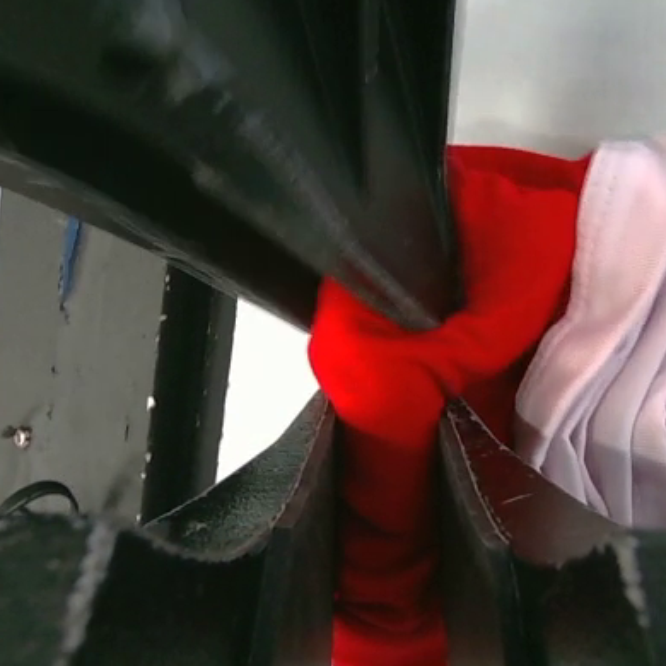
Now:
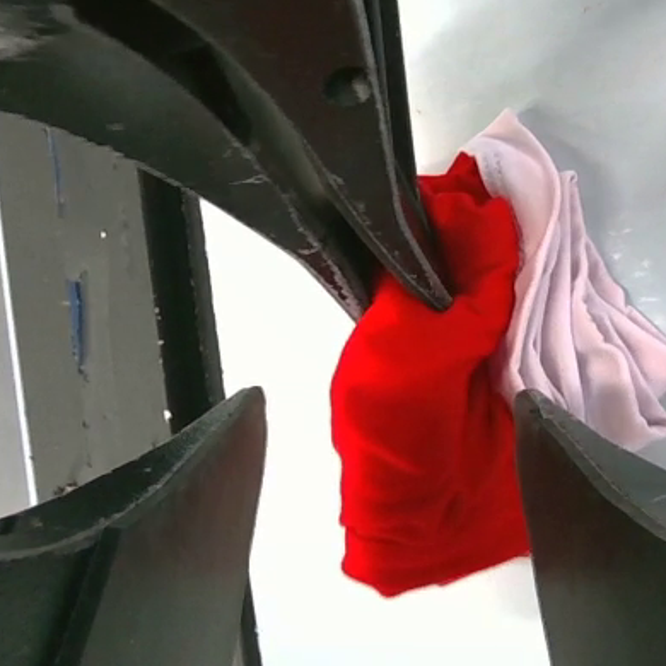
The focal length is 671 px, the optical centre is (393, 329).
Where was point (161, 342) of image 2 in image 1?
[163, 317]
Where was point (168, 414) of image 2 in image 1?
[151, 401]
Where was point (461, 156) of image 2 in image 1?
moved
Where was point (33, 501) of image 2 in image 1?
out of view
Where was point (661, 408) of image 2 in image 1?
out of view
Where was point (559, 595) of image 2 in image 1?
on the gripper
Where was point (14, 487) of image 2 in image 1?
out of view
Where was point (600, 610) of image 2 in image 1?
on the gripper
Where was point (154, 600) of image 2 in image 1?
on the gripper
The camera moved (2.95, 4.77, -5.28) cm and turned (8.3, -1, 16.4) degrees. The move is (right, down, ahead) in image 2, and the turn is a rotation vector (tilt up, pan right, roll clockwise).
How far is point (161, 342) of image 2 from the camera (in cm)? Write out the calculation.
Same point in image 1: (163, 317)
Lens distortion: small
With the camera's turn undone = (163, 317) rotated by (-8.3, 1, -16.4) degrees = (192, 478)
Parallax in y = 478 − 342 = 136 px
Pixels from centre = 478 − 329 = 149 px
Depth = (focal length × move down − pixels from centre × move ahead) / parallax = (671 × 4.77 − 149 × (-5.28)) / 136 = (3200.67 − (-786.72)) / 136 = 3987.39 / 136 = 29.3 cm
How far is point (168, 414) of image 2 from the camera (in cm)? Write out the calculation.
Same point in image 1: (151, 401)
Lens distortion: small
With the camera's turn undone = (151, 401) rotated by (-8.3, 1, -16.4) degrees = (201, 566)
Parallax in y = 566 − 414 = 152 px
Pixels from centre = 566 − 329 = 237 px
Depth = (focal length × move down − pixels from centre × move ahead) / parallax = (671 × 4.77 − 237 × (-5.28)) / 152 = (3200.67 − (-1251.36)) / 152 = 4452.03 / 152 = 29.3 cm
